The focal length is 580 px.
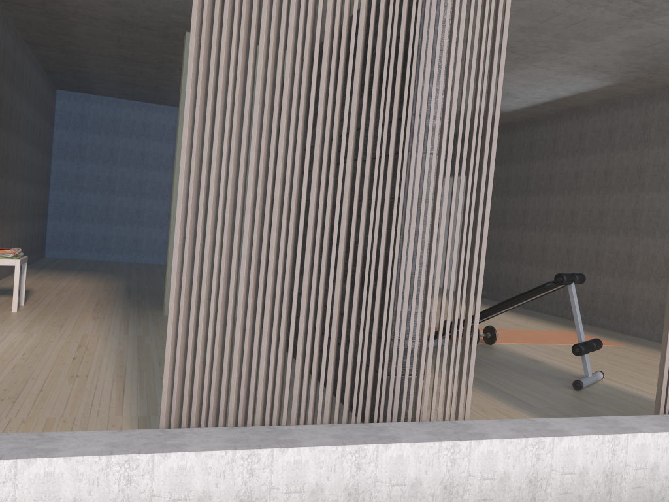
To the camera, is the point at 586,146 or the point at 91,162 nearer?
the point at 586,146

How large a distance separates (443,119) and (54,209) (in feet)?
29.8

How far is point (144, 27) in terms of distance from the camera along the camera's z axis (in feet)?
19.3

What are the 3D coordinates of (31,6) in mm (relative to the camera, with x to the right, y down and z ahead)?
(-2907, -2343, 5562)

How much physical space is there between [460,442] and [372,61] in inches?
76.8

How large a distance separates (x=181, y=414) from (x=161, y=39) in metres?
5.39

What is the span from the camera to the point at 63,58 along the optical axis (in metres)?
7.43

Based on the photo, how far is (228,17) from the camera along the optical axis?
177cm

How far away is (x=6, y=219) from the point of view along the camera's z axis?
6.52 metres

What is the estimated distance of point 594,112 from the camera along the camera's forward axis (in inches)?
288

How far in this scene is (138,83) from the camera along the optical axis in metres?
8.54

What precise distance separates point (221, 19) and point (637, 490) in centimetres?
221

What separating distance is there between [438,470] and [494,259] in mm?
7590

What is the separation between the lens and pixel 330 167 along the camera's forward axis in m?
1.91

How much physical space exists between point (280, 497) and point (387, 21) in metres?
2.21

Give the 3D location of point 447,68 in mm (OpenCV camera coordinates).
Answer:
(401, -651, 2064)

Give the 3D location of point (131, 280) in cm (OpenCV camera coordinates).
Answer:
(-265, 38, 756)

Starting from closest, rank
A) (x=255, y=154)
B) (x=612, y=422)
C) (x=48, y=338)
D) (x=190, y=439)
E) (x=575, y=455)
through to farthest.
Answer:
(x=190, y=439) < (x=255, y=154) < (x=575, y=455) < (x=612, y=422) < (x=48, y=338)

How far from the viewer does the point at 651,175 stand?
21.2 feet

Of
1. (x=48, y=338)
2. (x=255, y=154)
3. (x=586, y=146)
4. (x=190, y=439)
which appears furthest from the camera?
(x=586, y=146)

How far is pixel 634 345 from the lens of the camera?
5873 mm

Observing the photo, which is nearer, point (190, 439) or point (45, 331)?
point (190, 439)

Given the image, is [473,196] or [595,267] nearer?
[473,196]
